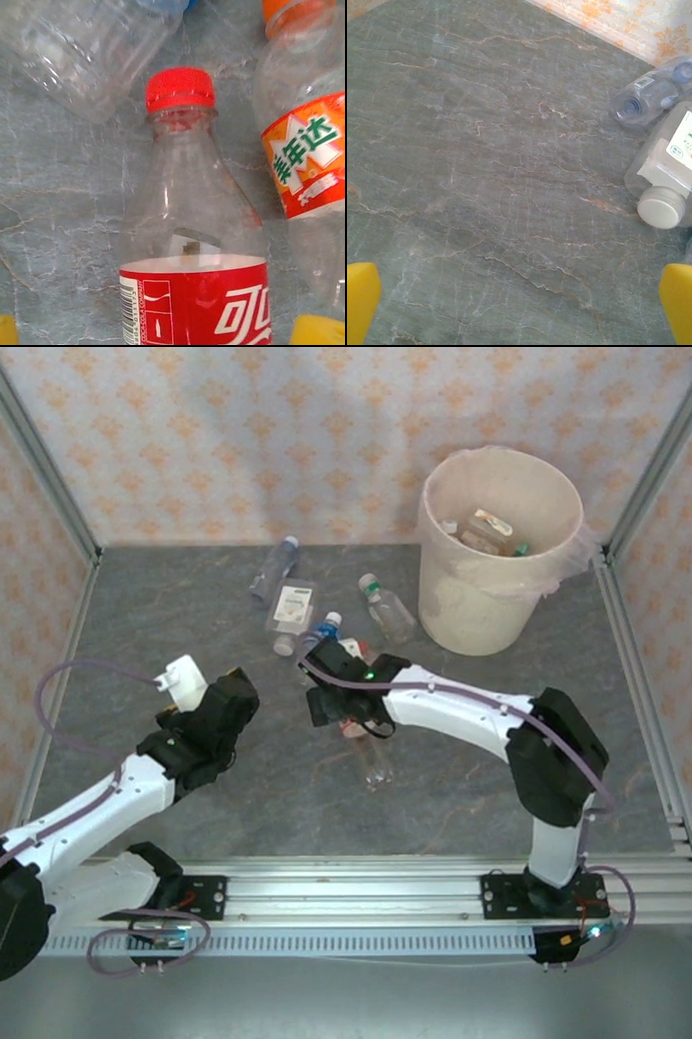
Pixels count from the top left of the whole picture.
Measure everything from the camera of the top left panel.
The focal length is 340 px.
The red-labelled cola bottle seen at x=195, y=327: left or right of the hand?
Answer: right
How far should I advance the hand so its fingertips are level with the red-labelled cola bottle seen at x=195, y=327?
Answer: 1.6 cm
